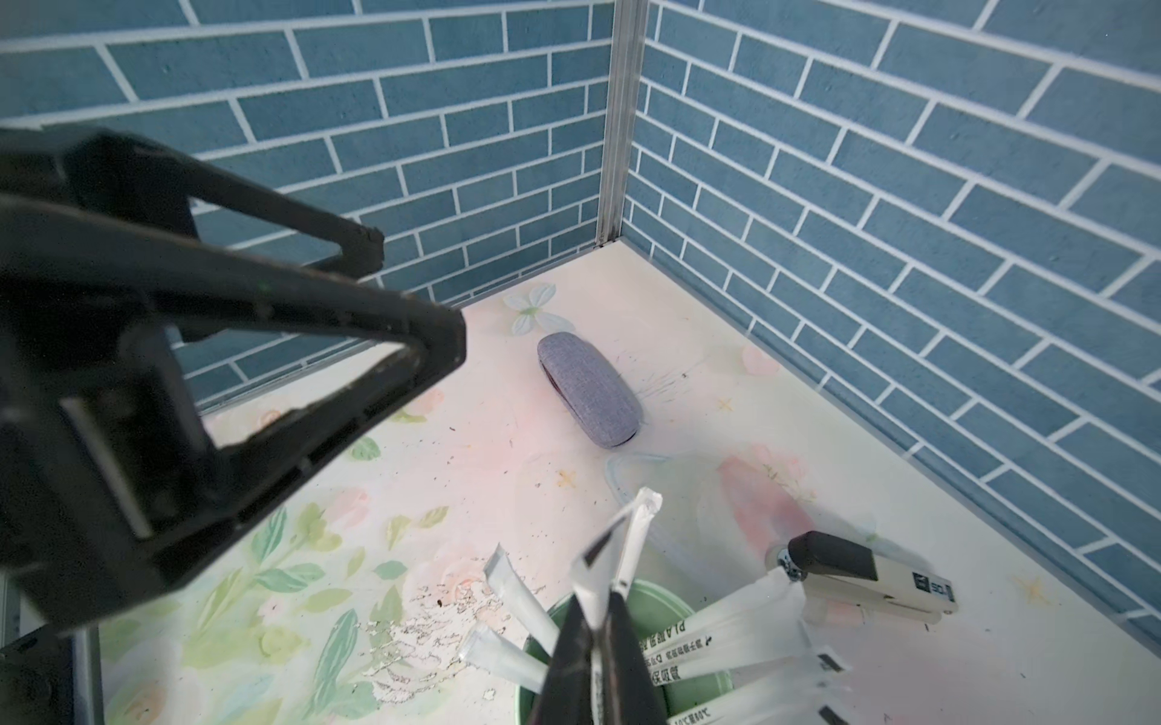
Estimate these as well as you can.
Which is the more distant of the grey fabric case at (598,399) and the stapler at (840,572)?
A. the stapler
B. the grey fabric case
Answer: B
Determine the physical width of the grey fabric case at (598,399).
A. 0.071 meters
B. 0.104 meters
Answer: A
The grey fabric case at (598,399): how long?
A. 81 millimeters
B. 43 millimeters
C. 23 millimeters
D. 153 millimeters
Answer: D
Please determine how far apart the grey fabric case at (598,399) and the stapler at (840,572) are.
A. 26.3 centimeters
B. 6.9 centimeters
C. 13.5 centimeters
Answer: A
